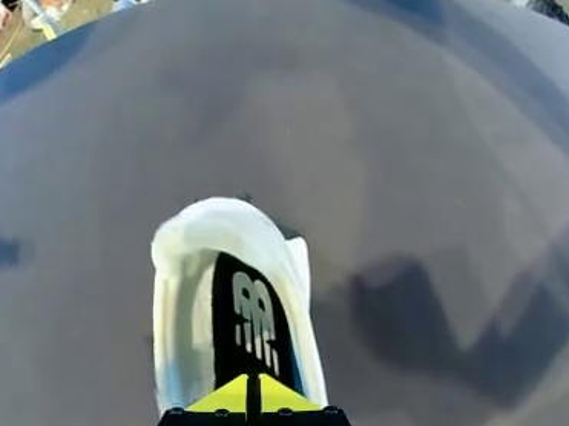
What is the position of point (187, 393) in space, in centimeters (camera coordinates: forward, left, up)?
(12.9, 4.4, -8.3)

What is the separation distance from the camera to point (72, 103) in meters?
0.25

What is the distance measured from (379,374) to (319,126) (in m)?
0.20

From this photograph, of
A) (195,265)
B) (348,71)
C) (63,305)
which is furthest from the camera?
(348,71)

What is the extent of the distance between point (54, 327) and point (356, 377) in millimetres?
249

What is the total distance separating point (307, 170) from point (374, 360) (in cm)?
15.0

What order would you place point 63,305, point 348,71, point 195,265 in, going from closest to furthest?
point 195,265, point 63,305, point 348,71

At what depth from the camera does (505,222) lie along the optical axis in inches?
9.43

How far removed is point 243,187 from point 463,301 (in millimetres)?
195

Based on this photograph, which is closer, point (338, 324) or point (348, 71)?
point (338, 324)

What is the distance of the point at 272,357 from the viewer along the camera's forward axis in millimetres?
124

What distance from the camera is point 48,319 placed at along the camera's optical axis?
21.0cm

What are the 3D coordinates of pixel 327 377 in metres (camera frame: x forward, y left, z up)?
(0.210, -0.033, -0.117)

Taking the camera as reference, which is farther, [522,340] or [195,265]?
[522,340]

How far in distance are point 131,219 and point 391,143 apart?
214 mm

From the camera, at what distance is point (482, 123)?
260 mm

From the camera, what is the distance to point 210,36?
0.27 metres

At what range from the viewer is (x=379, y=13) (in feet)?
0.93

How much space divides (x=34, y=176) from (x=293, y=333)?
27.5 cm

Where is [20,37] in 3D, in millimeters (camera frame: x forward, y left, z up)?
(1215, 1480, 1112)

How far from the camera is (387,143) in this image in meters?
0.25

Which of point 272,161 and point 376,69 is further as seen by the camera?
point 376,69

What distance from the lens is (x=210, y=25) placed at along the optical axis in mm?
273
